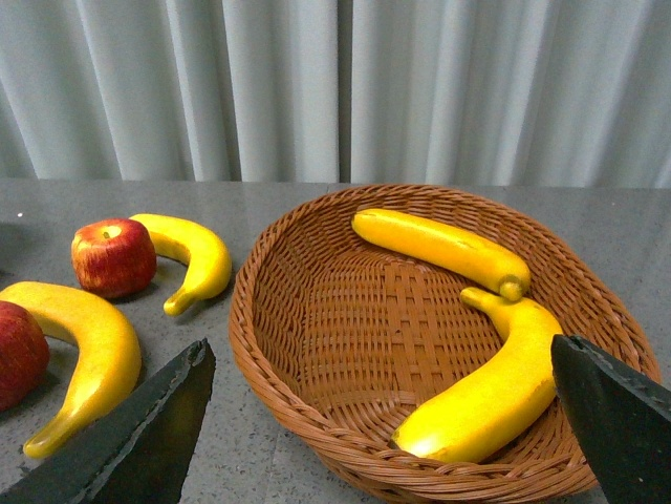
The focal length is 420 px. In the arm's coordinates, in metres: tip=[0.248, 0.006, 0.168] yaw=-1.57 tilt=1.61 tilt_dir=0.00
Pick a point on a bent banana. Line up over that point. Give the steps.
Bent banana: pixel (493, 390)
Where the gripper would land: below the picture
Offset right in the picture ≈ 0.077 m
Offset up in the picture ≈ 0.090 m
Picture right, in the arm's axes = (cos(yaw), sin(yaw)) = (cos(-1.57), sin(-1.57)) = (0.001, -1.000)
Picture up, in the arm's axes = (-sin(yaw), cos(yaw)) = (1.000, 0.001)
Move = offset right × picture right + offset up × picture up = 0.077 × (0.001, -1.000) + 0.090 × (1.000, 0.001) = (0.090, -0.077) m
Goal = tip + move = (0.248, 0.006) + (0.090, -0.077) = (0.338, -0.071) m
Length of the move = √(0.090² + (-0.077)²) = 0.118 m
Lined up before moving (within 0.02 m)? 0.118 ≥ 0.02, so no
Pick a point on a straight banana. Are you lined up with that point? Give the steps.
Straight banana: pixel (440, 247)
Where the gripper would land: below the picture
Offset right in the picture ≈ 0.086 m
Offset up in the picture ≈ 0.264 m
Picture right, in the arm's axes = (cos(yaw), sin(yaw)) = (cos(-1.57), sin(-1.57)) = (0.001, -1.000)
Picture up, in the arm's axes = (-sin(yaw), cos(yaw)) = (1.000, 0.001)
Move = offset right × picture right + offset up × picture up = 0.086 × (0.001, -1.000) + 0.264 × (1.000, 0.001) = (0.264, -0.086) m
Goal = tip + move = (0.248, 0.006) + (0.264, -0.086) = (0.512, -0.080) m
Length of the move = √(0.264² + (-0.086)²) = 0.278 m
Lined up (within 0.02 m)? 0.278 ≥ 0.02, so no
